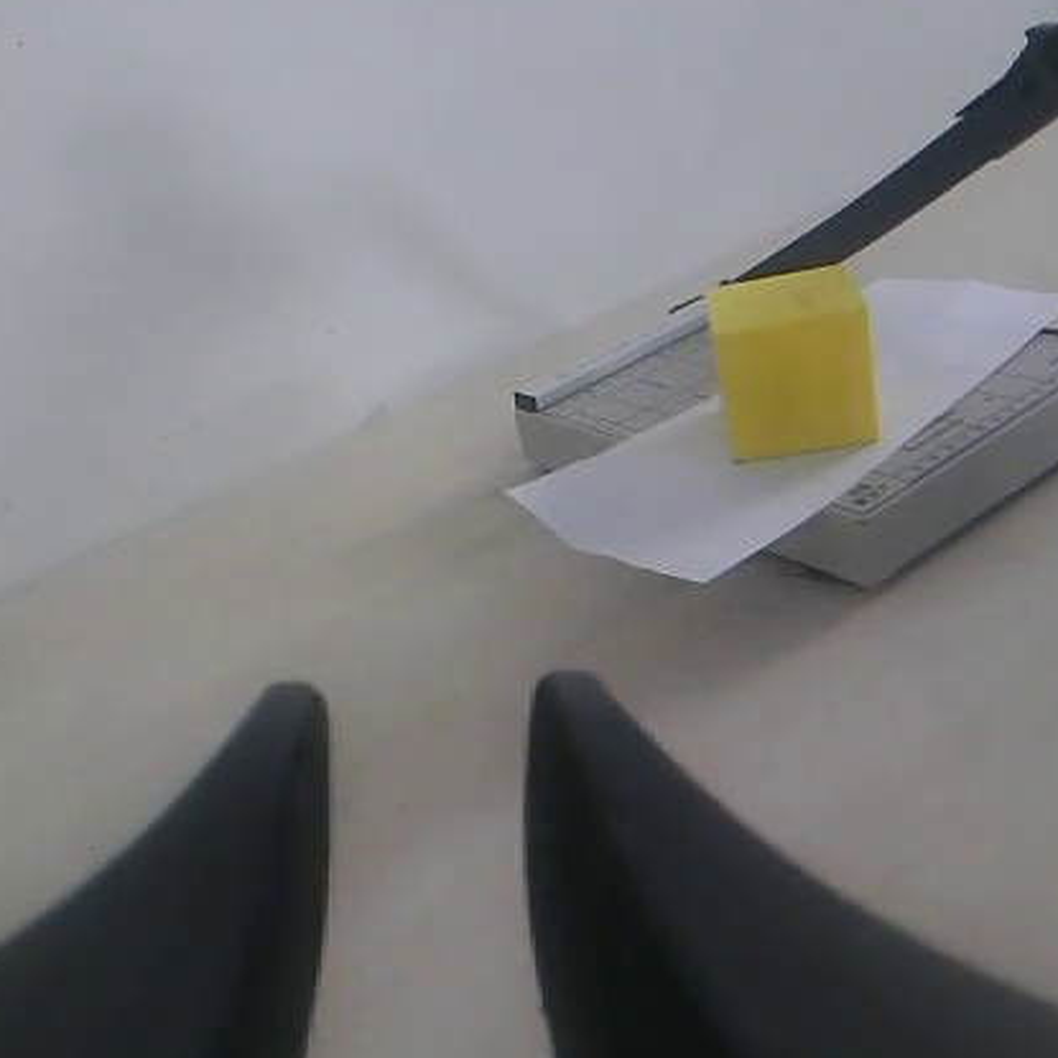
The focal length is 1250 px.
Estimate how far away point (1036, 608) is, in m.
0.47
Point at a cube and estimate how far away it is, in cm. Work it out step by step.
Pixel: (791, 360)
Opposite edges: (782, 277), (814, 452)
Size in pixels = sqrt((814 - 782)^2 + (452 - 277)^2) = 178 px
Physical size ≈ 7.8 cm
Depth = focal length * physical size / size in pixels = 1250 * 7.8 / 178 = 54.8 cm
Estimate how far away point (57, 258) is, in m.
0.67
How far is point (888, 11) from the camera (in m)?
0.90
